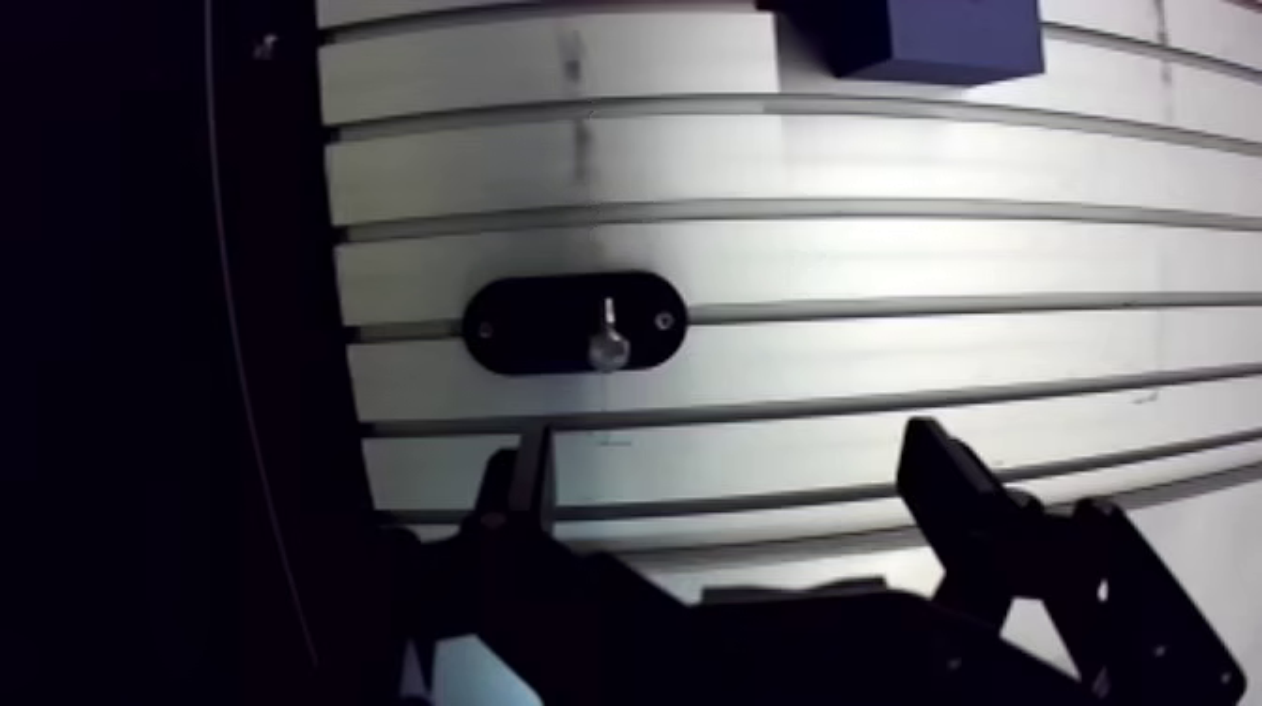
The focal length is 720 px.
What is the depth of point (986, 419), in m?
0.354
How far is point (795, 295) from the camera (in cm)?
33.8
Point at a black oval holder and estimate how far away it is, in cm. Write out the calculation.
Position in the image: (543, 323)
Endpoints: (460, 329), (687, 317)
Size in the image = sqrt((687 - 460)**2 + (329 - 317)**2) = 227 px
Real size ~ 10.5 cm
Distance from the camera = focal length * real size / size in the image = 720 * 10.5 / 227 = 33.3 cm
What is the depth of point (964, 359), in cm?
34.6
